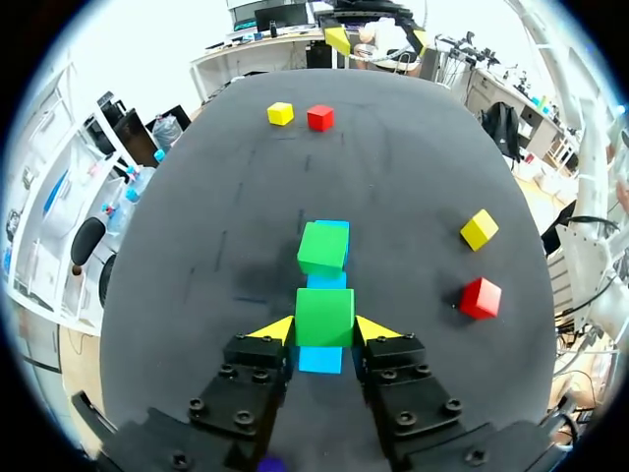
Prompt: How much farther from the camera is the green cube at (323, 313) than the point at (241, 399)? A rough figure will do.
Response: Close to 5 cm.

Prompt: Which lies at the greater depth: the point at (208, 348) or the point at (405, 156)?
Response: Farther: the point at (405, 156)

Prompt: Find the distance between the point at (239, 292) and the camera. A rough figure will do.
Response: Roughly 18 cm from the viewpoint.

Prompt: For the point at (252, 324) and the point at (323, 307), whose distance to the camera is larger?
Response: the point at (252, 324)

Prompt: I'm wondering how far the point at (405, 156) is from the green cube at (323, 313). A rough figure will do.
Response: Approximately 25 cm.

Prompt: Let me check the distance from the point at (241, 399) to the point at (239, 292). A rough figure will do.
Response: 15 cm

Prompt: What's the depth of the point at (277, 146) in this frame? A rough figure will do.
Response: It's about 28 cm away.

